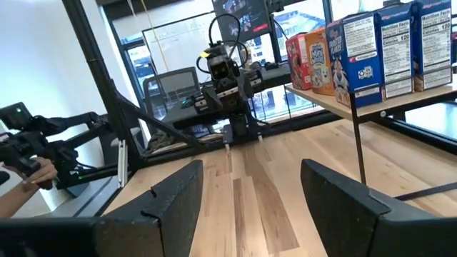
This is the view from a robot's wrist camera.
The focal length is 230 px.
From the image, the width of the blue cereal box located at (351, 36) is estimated at 6.9 centimeters.
Judging from the image, the blue cereal box located at (351, 36) is about 12.1 centimeters long.
The monitor located at (248, 10) lies at a distance from the orange box located at (319, 64) of about 88.8 centimeters.
